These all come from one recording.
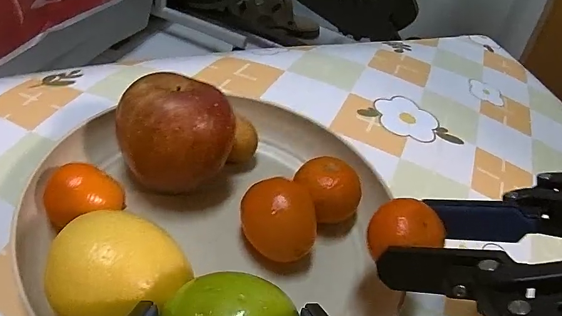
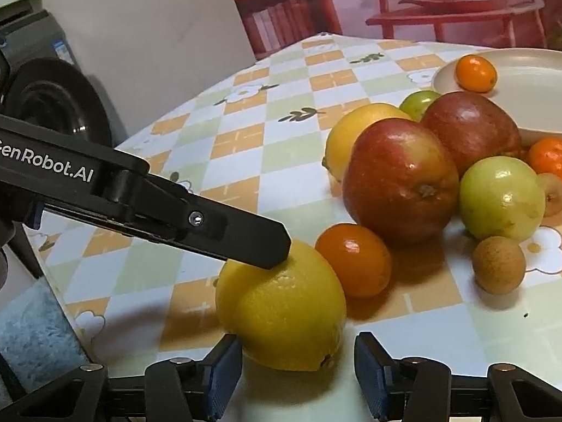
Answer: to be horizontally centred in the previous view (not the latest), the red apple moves right.
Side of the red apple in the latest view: right.
